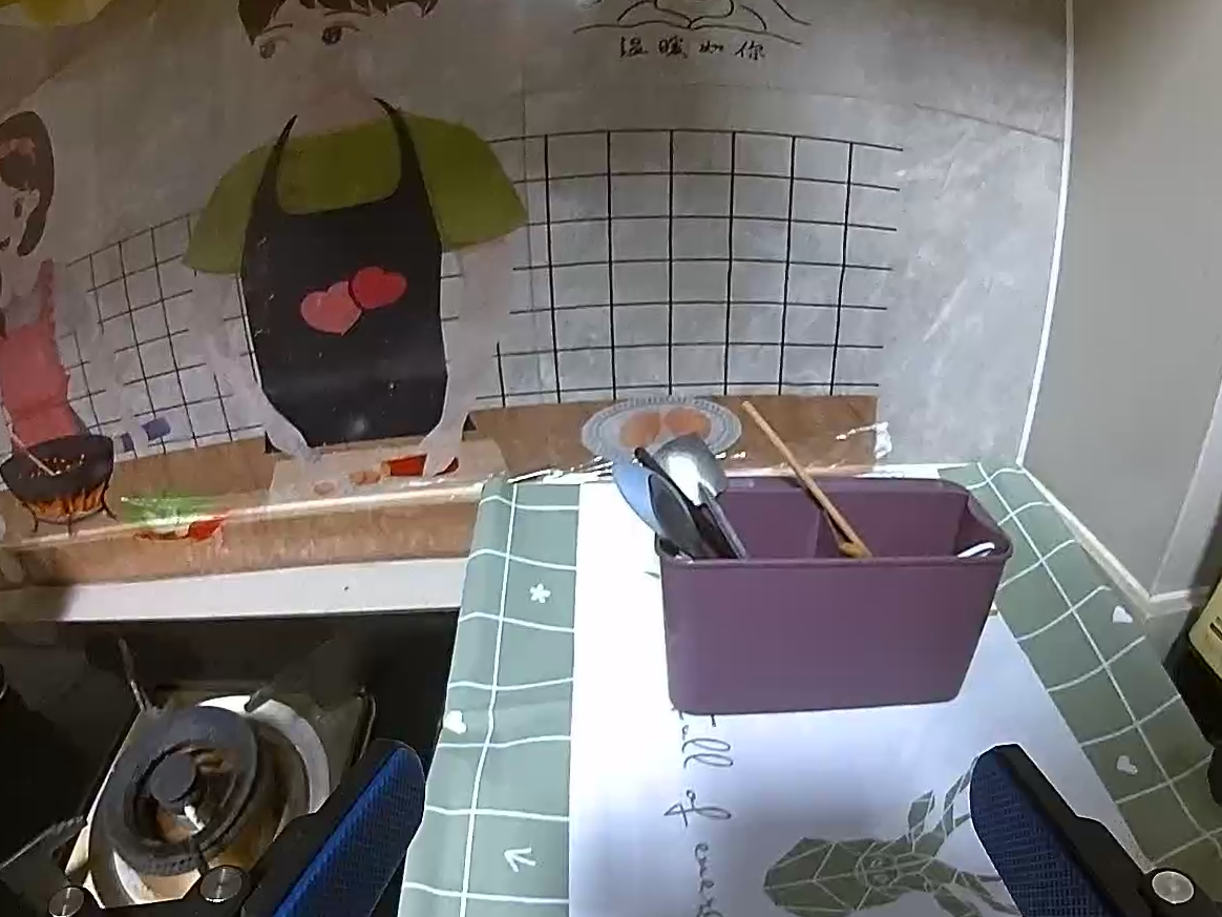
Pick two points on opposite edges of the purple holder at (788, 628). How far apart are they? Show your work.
True span ≈ 13.5 cm
Edge pixels: (833, 477), (842, 708)
Span in the image = √((842 − 833)² + (708 − 477)²) = 231 px
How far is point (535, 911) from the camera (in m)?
0.256
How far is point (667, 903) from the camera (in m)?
0.264
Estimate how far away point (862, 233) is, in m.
0.405
